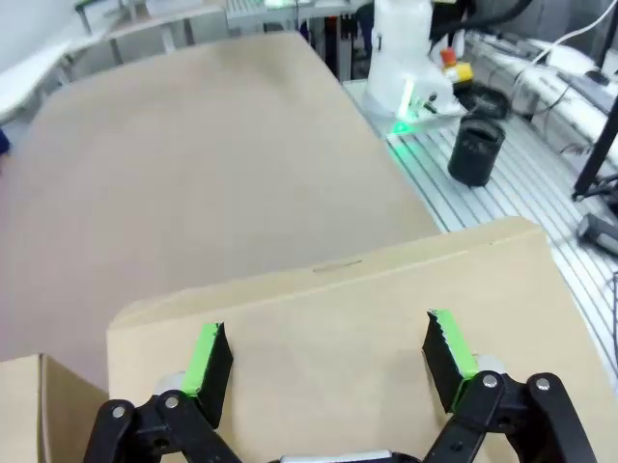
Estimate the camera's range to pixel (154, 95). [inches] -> The camera is 20.6 in from pixel (154, 95).
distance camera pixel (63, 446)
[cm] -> Roughly 13.4 cm.
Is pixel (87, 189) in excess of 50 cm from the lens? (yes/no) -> No.
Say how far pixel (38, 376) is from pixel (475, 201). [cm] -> Around 60.8 cm, point to point.
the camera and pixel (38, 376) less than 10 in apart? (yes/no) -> Yes.
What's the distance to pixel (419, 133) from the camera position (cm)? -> Somewhere near 66.0 cm.
